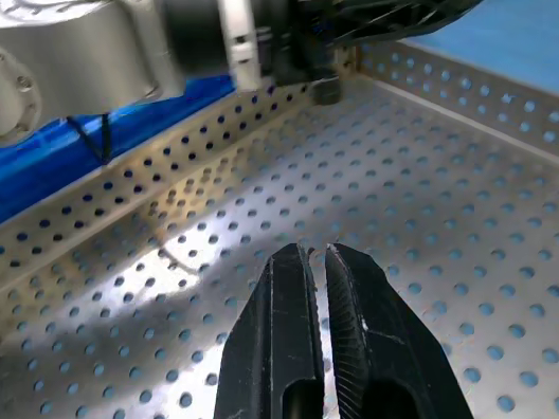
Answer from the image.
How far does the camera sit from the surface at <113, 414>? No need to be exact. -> 19 centimetres
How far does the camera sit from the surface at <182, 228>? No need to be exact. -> 26 centimetres
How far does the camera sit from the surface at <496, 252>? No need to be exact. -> 22 centimetres
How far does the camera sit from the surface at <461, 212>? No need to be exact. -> 24 centimetres
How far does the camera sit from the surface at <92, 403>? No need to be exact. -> 20 centimetres
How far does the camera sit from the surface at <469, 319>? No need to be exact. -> 20 centimetres
